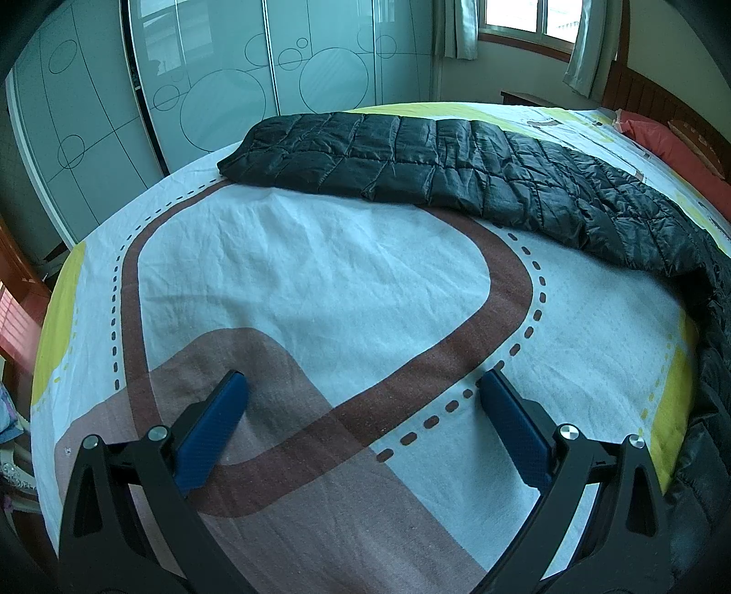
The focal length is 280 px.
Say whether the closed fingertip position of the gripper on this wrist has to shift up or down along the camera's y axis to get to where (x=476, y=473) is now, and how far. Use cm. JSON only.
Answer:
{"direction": "down", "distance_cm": 2.6}

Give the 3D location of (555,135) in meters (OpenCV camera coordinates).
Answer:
(0.305, -0.260, 0.317)

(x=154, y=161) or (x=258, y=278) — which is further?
(x=154, y=161)

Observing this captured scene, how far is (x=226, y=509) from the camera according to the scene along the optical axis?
7.0cm

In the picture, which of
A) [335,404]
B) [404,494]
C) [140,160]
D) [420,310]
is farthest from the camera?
[140,160]

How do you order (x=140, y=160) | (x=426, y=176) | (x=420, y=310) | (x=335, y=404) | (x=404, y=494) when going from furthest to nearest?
(x=140, y=160) → (x=426, y=176) → (x=420, y=310) → (x=335, y=404) → (x=404, y=494)

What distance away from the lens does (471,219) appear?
16.1 cm

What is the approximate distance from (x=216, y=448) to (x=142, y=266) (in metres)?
0.135

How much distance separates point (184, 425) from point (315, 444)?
4.5 cm

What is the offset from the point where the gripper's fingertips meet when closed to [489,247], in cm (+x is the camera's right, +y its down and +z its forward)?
(7.0, -6.3, 1.5)

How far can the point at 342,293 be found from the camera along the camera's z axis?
0.416ft

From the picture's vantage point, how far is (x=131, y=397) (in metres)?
0.091

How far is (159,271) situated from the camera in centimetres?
13.8

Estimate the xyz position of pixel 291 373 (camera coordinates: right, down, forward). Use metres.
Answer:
(-0.028, 0.029, 0.104)

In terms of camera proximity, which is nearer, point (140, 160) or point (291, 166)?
point (291, 166)

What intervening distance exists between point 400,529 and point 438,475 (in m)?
0.023

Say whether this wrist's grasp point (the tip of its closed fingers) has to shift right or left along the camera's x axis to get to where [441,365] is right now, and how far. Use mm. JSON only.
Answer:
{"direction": "right", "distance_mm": 30}

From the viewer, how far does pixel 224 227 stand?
16.0 centimetres

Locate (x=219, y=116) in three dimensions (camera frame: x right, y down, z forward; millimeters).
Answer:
(-783, -978, 1141)

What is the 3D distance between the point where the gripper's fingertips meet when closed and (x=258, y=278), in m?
0.069

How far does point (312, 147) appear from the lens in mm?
195

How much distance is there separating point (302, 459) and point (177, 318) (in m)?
0.092

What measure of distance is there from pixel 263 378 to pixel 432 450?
0.069 m

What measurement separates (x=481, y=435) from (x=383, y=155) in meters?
0.185

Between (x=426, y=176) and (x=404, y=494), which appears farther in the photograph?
(x=426, y=176)

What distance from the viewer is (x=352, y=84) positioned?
141.5cm

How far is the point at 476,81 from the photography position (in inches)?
56.79
